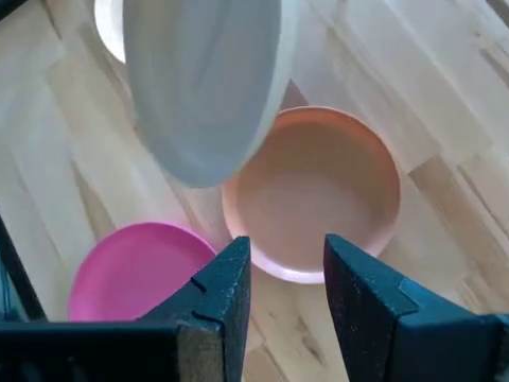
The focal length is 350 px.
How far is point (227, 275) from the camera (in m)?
0.076
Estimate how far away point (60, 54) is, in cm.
45.2
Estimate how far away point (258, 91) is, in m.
0.183
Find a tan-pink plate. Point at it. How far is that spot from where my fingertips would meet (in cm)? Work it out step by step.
Where the fingertips would meet: pixel (288, 250), depth ≈ 10.9 cm
Tan-pink plate: pixel (314, 189), depth ≈ 37.7 cm
Ahead = object depth − fingertip depth = 37.7 − 10.9 = 26.8 cm
Right of the fingertips ≈ 5.5 cm
Down from the fingertips ≈ -2.1 cm
Straight-line distance = √(ahead² + right² + down²) = √(26.8² + 5.5² + (-2.1)²) = 27.4 cm
